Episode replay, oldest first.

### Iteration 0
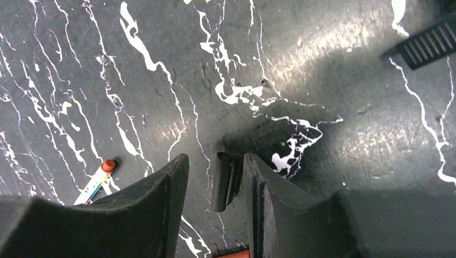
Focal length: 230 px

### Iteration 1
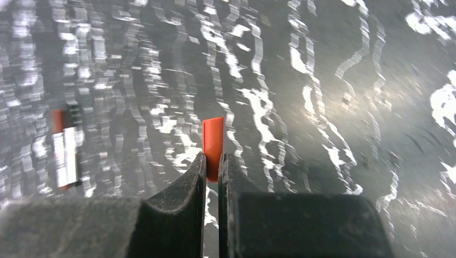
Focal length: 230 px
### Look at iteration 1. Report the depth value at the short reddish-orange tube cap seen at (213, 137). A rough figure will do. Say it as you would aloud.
Fourteen centimetres

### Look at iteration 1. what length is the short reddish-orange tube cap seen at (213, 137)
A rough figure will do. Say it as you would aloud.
Four centimetres

